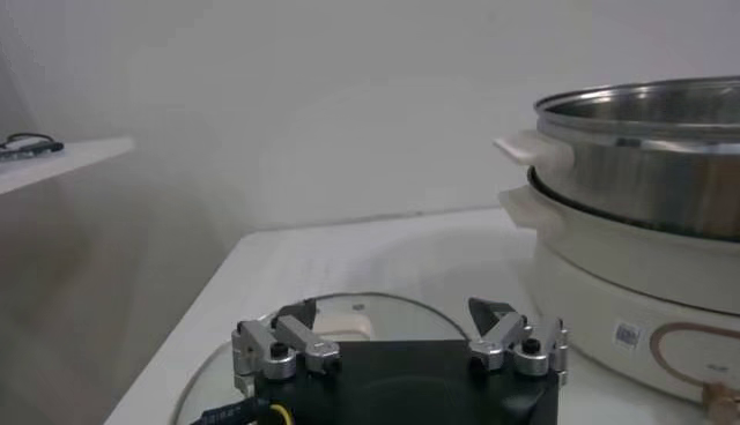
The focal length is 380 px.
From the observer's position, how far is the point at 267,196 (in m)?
0.705

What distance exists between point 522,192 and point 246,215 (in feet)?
1.684

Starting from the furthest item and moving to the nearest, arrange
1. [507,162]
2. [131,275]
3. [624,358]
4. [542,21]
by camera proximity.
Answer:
[131,275] → [507,162] → [542,21] → [624,358]

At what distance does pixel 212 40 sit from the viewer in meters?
0.609

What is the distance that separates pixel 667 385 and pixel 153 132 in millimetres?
768

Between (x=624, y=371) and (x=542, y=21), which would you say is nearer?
(x=624, y=371)

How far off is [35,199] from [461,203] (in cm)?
79.6

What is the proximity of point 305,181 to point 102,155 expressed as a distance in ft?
1.009

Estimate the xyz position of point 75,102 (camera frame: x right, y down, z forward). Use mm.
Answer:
(-508, -194, 640)

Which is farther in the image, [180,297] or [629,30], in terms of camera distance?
[180,297]

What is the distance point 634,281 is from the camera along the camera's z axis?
28.5cm

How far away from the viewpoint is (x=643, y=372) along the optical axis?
0.300 meters

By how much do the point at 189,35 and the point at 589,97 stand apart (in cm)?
59.0

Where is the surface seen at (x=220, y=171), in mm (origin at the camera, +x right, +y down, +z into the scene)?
(-278, -81, 687)

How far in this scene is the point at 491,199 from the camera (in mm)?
711

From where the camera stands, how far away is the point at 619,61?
2.048 feet

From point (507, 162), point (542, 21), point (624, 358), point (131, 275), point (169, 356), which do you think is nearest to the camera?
point (624, 358)

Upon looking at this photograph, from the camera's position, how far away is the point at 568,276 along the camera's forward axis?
13.37 inches

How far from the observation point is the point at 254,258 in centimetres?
61.7

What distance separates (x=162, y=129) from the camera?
659 millimetres

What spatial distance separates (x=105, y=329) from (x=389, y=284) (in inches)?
26.94

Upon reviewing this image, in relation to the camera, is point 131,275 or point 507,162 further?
point 131,275

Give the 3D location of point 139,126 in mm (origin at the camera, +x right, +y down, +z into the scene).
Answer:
(-408, -156, 656)
